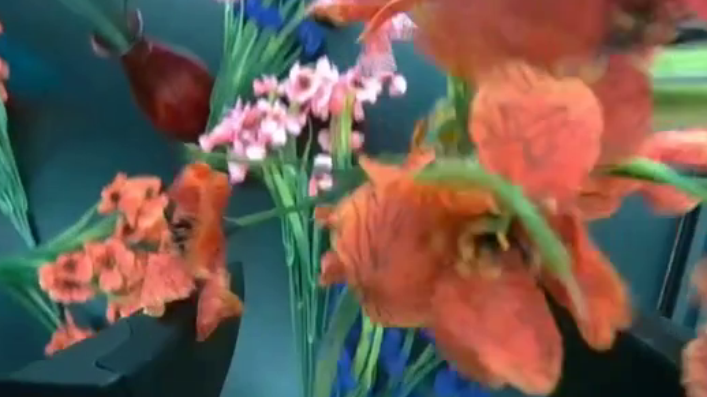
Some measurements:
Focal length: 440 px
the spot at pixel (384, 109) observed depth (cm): 36
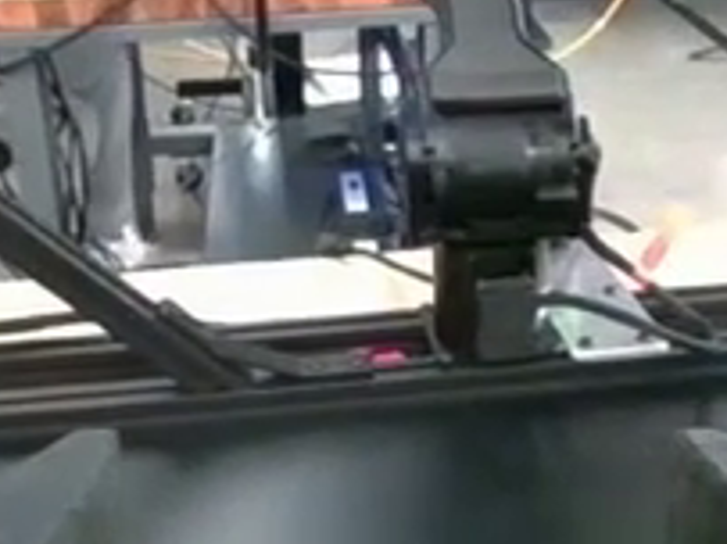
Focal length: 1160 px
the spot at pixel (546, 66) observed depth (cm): 52
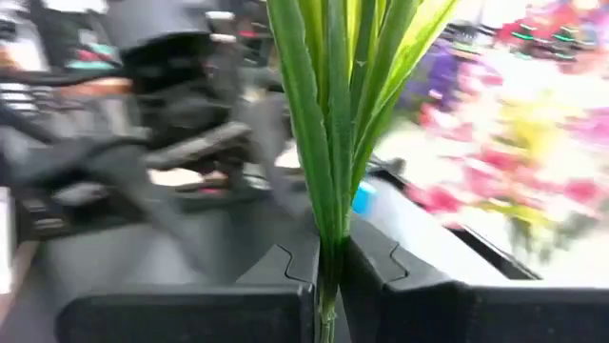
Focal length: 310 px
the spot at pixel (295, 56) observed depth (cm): 7
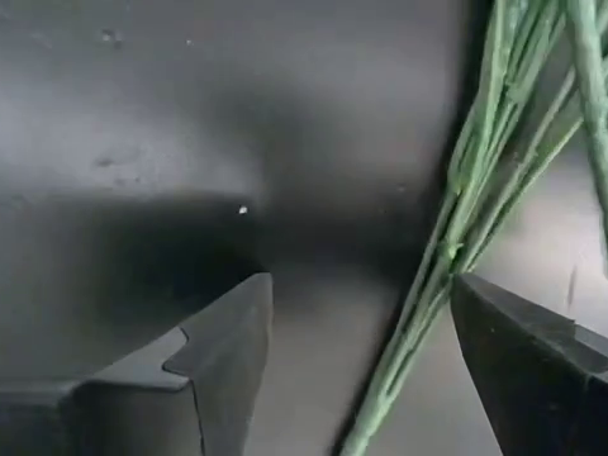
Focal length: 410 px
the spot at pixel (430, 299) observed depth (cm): 12
